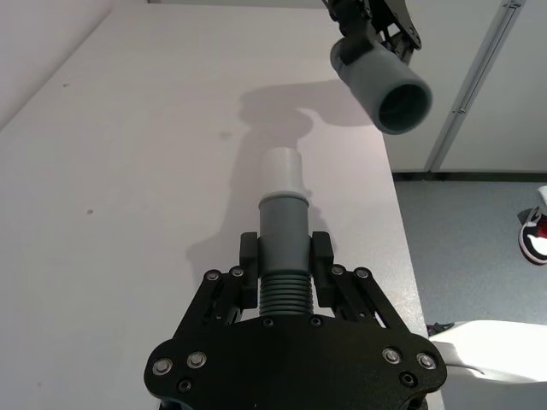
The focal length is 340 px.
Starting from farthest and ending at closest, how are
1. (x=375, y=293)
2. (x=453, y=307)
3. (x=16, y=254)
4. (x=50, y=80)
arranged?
(x=453, y=307) → (x=50, y=80) → (x=16, y=254) → (x=375, y=293)

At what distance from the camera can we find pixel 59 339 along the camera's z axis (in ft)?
0.86

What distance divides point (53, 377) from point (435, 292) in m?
1.10

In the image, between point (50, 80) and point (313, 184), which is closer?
point (313, 184)

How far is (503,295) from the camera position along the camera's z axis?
1090 millimetres

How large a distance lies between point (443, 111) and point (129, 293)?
116.9 centimetres

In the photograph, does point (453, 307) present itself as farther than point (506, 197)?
No

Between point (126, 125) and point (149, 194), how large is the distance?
0.13m

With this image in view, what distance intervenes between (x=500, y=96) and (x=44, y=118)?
1.24m

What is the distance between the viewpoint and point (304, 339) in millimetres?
110

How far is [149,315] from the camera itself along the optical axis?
279mm

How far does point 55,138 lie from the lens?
1.380 feet

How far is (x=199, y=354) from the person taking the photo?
10.4 cm

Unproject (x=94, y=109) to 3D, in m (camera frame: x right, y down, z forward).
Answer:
(-0.247, -0.134, 0.462)

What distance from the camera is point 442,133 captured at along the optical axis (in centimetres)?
119.6

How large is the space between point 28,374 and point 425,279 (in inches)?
44.14

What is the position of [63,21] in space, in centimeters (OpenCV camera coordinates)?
(-34.6, -30.6, 55.1)

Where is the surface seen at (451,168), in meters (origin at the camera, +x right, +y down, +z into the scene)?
(0.706, -0.149, 1.318)

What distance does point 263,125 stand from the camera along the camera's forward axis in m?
0.45

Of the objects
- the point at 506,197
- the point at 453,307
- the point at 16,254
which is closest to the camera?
the point at 16,254

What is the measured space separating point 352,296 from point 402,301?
17.0 cm

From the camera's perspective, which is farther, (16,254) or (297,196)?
(16,254)

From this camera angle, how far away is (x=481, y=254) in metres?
1.19
